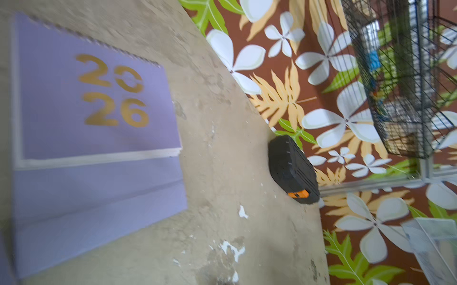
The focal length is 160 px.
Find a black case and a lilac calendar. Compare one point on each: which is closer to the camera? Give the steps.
Black case: at (292, 172), depth: about 42.6 cm
Lilac calendar: at (99, 183), depth: about 15.1 cm
Comparison: 15.1 < 42.6
Closer: lilac calendar
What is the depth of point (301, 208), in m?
0.576
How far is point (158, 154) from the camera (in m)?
0.206
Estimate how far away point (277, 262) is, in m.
0.362
